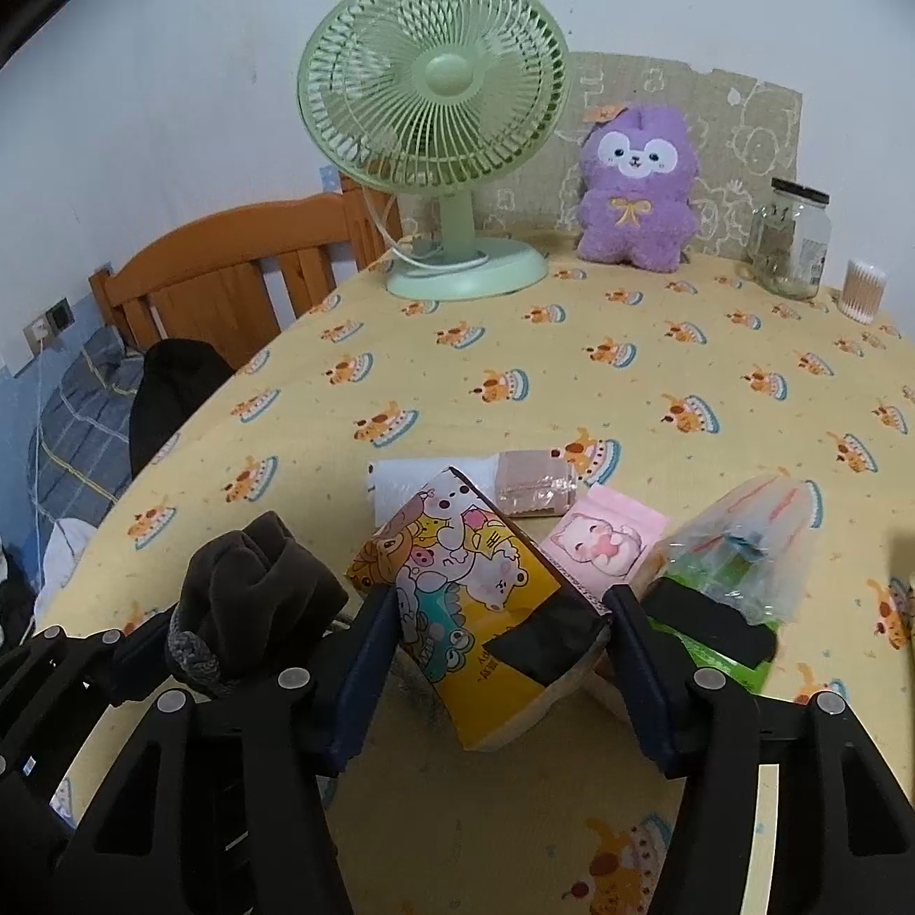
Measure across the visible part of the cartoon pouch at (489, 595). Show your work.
Actual size ≈ 4.3 cm
Edges: (414, 660), (539, 553)
Apparent size = √((539 − 414)² + (660 − 553)²) = 165 px
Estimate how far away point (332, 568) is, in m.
0.18
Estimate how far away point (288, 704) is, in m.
0.07
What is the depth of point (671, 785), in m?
0.11
